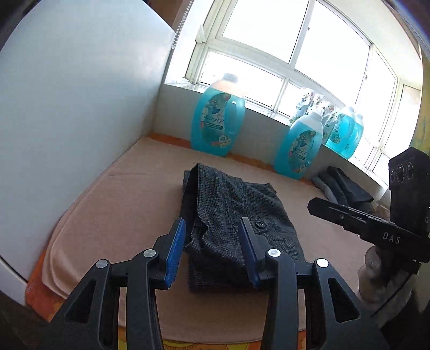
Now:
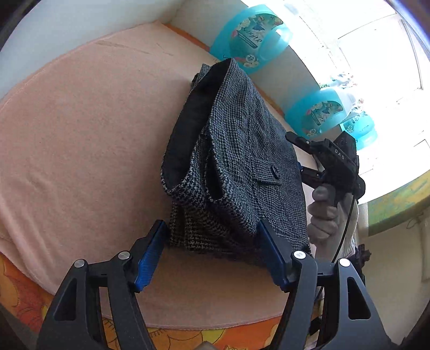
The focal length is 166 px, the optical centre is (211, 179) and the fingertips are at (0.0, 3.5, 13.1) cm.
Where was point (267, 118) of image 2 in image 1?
[241, 190]
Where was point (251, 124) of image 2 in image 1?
[228, 204]
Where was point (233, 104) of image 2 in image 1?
[209, 198]
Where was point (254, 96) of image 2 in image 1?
[224, 182]
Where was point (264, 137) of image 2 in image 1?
[242, 206]
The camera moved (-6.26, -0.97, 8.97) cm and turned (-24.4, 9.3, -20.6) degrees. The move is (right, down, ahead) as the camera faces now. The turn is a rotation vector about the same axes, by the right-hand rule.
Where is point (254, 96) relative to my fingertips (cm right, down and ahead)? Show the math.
Same point in image 1: (224, 182)
Lens distortion: too large to triangulate
Depth by eye ≈ 19.0 cm
Right of the camera ≈ 5.6 cm
Down from the camera ≈ -10.7 cm
From the fingertips = (right, down, depth) - fingertips = (5.6, -10.7, 19.0) - (0.0, 3.5, 13.1) = (5.6, -14.2, 5.9) cm
Between the fingers? no
